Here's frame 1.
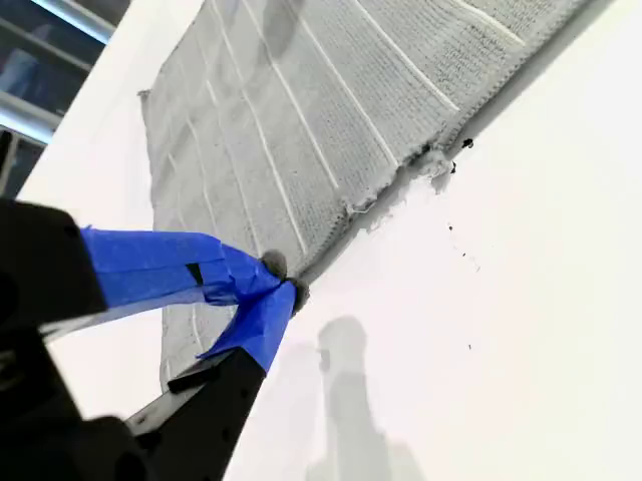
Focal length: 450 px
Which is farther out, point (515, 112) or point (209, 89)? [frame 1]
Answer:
point (209, 89)
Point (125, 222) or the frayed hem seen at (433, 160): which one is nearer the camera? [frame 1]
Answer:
the frayed hem seen at (433, 160)
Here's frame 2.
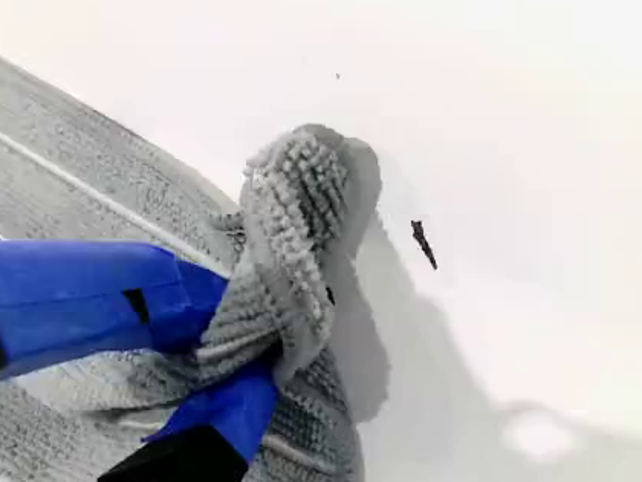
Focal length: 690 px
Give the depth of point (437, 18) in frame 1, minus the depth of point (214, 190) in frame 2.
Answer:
2.3 cm
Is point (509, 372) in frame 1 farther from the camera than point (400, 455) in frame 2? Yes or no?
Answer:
no
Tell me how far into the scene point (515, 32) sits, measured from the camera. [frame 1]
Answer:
roughly 13.7 cm
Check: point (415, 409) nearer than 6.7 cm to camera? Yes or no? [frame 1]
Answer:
no
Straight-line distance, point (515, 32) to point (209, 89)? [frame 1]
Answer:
roughly 22.1 cm
